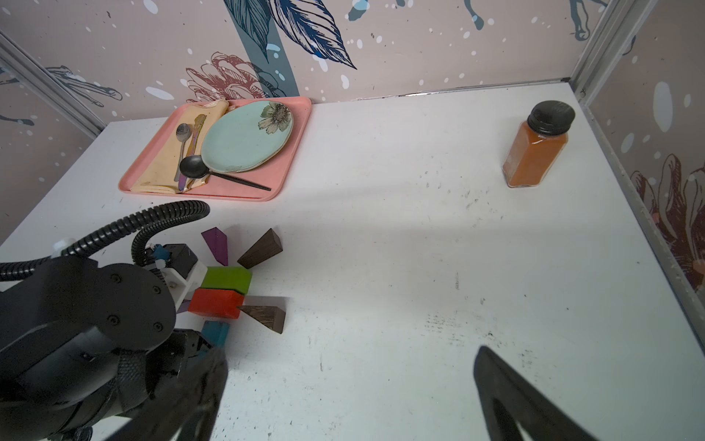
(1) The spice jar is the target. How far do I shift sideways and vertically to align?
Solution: Right: 222 mm, up: 38 mm.
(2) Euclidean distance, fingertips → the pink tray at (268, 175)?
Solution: 419 mm.
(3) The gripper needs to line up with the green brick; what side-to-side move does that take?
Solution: Left: 178 mm.
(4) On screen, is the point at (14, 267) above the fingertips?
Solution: Yes.
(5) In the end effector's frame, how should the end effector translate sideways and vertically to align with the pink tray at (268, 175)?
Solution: Left: 159 mm, down: 52 mm.
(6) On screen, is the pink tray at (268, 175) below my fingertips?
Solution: No.
